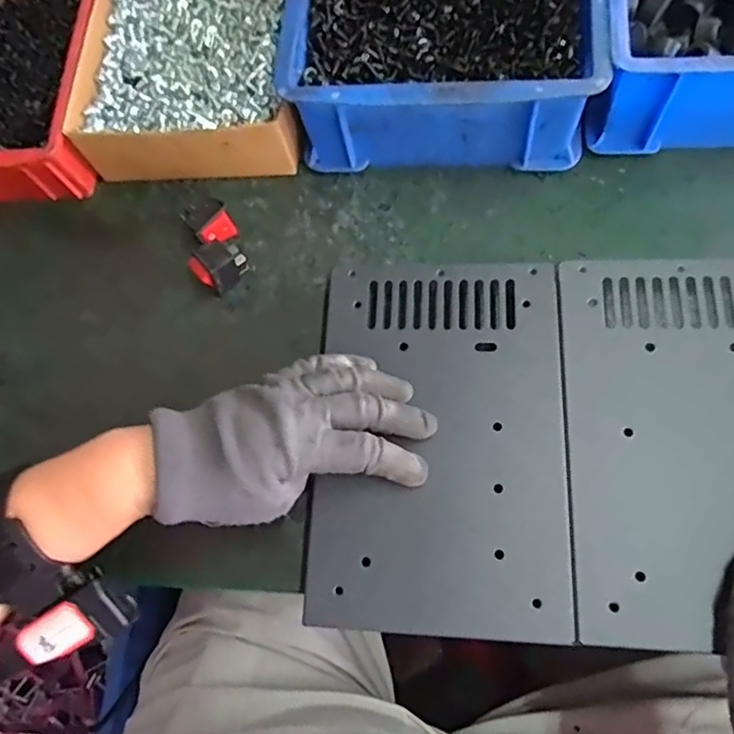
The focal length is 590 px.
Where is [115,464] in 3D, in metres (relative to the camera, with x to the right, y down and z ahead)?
(-0.131, 0.051, 0.309)

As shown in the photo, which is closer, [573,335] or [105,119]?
[573,335]

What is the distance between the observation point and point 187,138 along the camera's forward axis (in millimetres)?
426

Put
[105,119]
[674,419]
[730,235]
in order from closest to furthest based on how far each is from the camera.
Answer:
[674,419] < [730,235] < [105,119]

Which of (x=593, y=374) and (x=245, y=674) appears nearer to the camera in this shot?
(x=593, y=374)

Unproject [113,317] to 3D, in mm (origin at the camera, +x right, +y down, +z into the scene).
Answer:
(-185, -36, 434)

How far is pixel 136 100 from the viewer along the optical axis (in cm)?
46.0

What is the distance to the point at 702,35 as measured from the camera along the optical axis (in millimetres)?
394

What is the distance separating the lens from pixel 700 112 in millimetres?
385

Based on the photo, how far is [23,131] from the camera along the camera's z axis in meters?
0.47

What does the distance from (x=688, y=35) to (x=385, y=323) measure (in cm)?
28.0

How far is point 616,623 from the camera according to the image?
0.32m

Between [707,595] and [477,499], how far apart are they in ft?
0.43

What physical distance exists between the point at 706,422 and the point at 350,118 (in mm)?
292

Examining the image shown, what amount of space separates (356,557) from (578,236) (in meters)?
0.26

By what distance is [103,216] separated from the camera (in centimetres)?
46.8

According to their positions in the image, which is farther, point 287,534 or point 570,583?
point 287,534

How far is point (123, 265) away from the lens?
1.463 feet

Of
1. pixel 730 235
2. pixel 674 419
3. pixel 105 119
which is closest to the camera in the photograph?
pixel 674 419

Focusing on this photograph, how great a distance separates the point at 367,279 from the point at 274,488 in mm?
159

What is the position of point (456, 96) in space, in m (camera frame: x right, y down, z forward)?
(0.055, -0.166, 0.363)

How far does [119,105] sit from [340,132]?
18.2 centimetres

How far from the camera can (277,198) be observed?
0.45 metres
